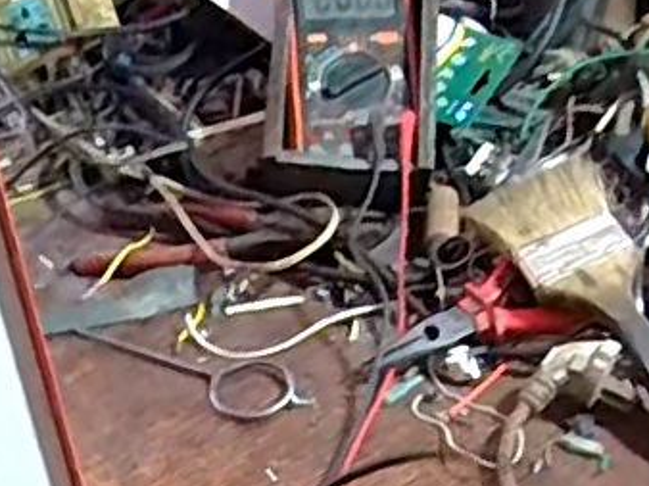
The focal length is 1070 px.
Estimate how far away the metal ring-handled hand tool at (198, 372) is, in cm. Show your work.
Opposite edges: (68, 335), (293, 375)
True span across the line of sight: about 12.7 cm
Apparent span = sqrt((293 - 68)^2 + (375 - 335)^2) = 229 px
Depth = focal length * true span / apparent span = 1070 * 12.7 / 229 = 59.3 cm
